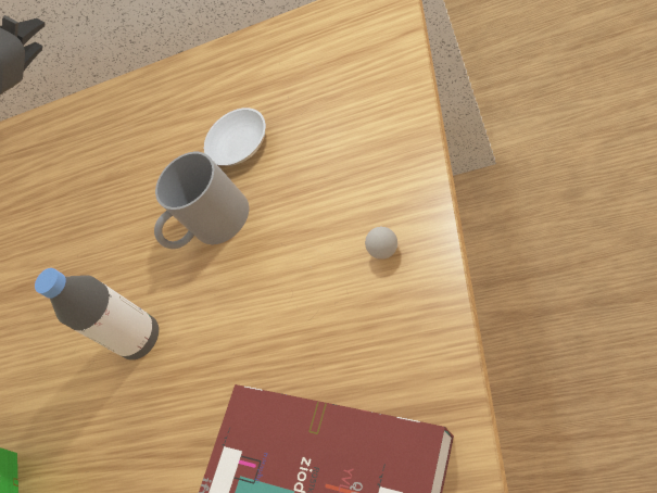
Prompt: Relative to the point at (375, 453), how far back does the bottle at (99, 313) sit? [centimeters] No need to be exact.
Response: 12 centimetres

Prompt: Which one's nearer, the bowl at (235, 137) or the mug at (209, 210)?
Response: the mug

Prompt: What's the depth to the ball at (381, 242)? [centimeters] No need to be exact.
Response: 74 centimetres

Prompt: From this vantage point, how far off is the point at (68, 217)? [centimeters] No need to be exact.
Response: 102 centimetres

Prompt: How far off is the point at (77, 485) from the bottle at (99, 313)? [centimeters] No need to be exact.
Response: 21 centimetres

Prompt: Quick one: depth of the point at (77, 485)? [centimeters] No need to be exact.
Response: 78 centimetres

